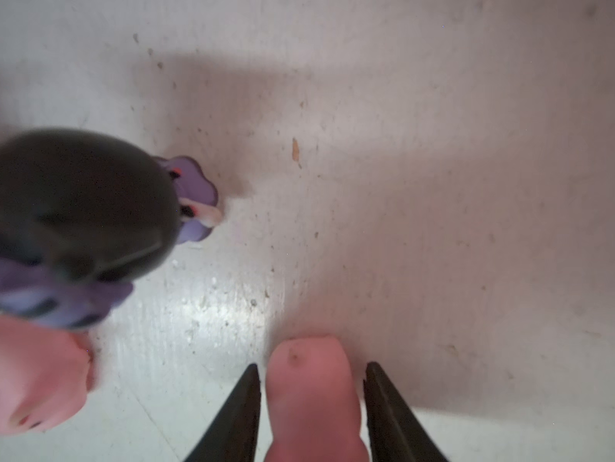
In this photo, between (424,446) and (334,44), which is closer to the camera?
(424,446)

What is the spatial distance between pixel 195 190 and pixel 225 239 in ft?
0.070

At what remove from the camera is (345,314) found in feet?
0.327

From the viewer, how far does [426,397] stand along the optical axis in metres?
0.102

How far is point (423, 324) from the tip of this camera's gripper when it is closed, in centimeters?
4.5

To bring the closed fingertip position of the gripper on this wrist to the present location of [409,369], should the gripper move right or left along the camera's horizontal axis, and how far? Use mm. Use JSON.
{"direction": "right", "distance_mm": 38}

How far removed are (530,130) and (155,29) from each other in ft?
0.407

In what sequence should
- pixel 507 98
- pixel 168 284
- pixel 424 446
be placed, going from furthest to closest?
pixel 168 284, pixel 507 98, pixel 424 446

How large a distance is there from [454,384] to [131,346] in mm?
134

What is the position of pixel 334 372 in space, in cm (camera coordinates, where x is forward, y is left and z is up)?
(8.5, -0.9, -4.3)

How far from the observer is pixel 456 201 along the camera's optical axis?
0.285 feet

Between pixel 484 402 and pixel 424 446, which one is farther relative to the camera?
pixel 484 402

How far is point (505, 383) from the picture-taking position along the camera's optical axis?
9.7 centimetres

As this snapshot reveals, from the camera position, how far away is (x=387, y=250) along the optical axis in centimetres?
9.3

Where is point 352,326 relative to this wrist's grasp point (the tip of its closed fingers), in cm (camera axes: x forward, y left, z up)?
(0.5, -1.6, 1.6)

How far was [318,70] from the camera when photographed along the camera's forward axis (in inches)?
3.26

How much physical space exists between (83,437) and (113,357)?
0.046 m

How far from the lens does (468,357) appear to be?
0.318 ft

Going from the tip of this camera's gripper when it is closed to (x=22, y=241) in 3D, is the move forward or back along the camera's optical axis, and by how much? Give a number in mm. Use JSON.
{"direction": "back", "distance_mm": 48}

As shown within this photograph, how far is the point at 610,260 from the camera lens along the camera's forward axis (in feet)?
0.278

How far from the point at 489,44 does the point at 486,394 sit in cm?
11.4

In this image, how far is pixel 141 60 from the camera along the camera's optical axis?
87 mm

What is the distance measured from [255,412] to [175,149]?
0.289ft

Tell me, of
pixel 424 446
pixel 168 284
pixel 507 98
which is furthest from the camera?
pixel 168 284

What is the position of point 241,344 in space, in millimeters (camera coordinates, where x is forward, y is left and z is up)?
(107, 27, -44)

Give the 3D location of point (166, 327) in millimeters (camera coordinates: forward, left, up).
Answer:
(109, 59, -37)

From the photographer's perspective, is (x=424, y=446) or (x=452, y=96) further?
(x=452, y=96)
